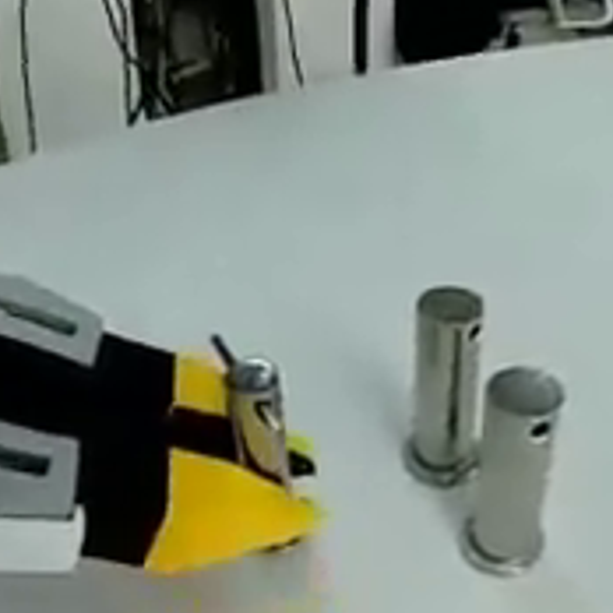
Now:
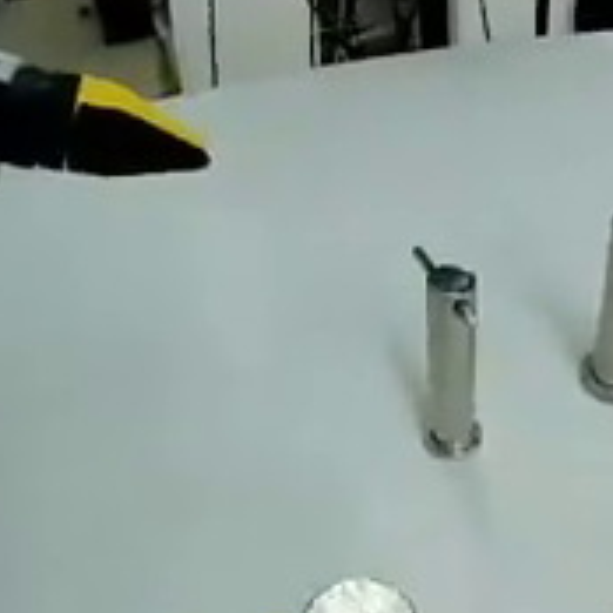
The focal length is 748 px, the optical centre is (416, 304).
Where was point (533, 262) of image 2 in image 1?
[355, 329]
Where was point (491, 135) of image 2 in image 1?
[306, 189]
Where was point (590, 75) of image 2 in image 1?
[409, 114]
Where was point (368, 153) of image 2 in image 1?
[180, 219]
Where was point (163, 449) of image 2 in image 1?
out of view
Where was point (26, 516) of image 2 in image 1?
out of view
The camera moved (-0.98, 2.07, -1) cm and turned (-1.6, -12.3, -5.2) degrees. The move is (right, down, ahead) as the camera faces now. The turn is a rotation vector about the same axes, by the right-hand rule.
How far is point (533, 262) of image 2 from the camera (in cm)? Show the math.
Same point in image 1: (355, 329)
Lens distortion: small
Corrected for the turn = (355, 329) rotated by (1.6, 12.3, 5.2) degrees = (515, 310)
Disparity in y = 310 - 262 = 48 px
Pixels from centre = 310 - 304 = 6 px
Depth = (focal length * move down - pixels from centre * move ahead) / disparity = (748 * 2.07 - 6 * (-1)) / 48 = (1548.36 - (-6)) / 48 = 1554.36 / 48 = 32.4 cm
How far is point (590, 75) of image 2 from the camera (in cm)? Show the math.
Same point in image 1: (409, 114)
Lens distortion: too large to triangulate
Estimated depth: about 50.8 cm
